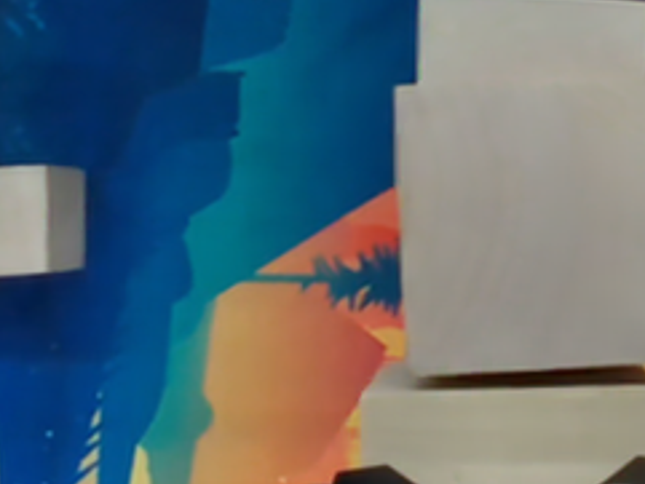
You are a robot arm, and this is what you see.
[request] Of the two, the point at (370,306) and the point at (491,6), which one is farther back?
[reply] point at (370,306)
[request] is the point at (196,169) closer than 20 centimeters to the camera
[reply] No
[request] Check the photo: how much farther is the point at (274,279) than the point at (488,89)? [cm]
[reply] 12.9
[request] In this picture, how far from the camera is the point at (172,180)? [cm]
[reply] 37.0
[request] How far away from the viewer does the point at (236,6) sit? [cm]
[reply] 36.5
